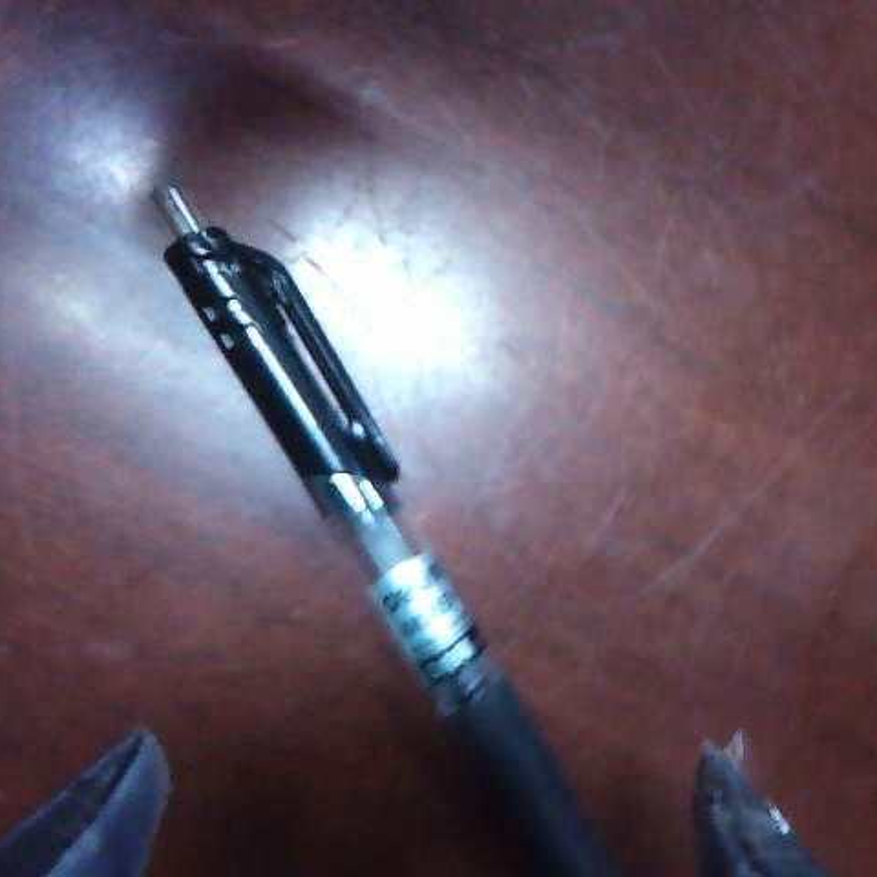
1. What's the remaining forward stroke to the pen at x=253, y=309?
6.1 centimetres
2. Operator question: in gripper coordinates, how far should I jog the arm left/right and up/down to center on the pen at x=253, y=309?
3.2 centimetres left, 3.0 centimetres up
